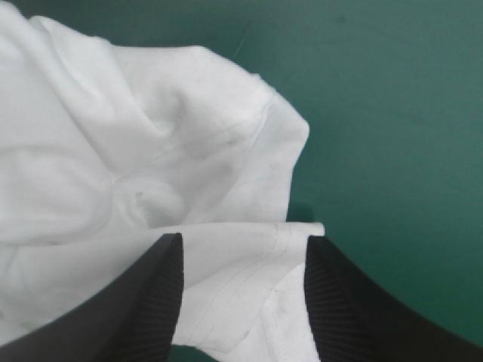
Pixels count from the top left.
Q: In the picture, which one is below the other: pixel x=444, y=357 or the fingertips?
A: Pixel x=444, y=357.
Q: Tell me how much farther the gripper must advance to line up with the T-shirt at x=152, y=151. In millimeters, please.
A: 33 mm.
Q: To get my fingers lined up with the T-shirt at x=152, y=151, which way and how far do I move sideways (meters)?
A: 0.036 m to the left.
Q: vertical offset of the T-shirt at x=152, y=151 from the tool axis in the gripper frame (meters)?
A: 0.027 m up.
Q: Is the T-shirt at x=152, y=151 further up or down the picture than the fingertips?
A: Up.
